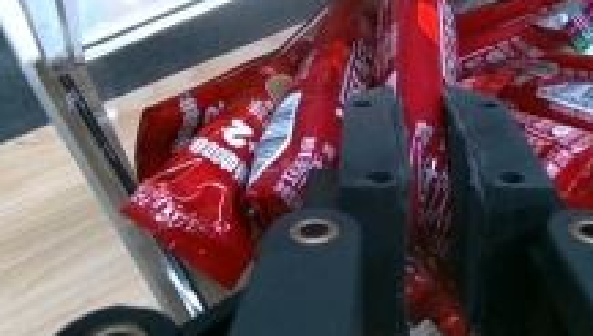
(1) distance camera the surface at <495, 304>
Solution: Approx. 7 centimeters
(2) distance camera the surface at <526, 315>
Solution: Approx. 7 centimeters
(3) distance camera the surface at <151, 198>
Solution: Approx. 12 centimeters
(4) distance camera the surface at <471, 252>
Solution: Approx. 7 centimeters
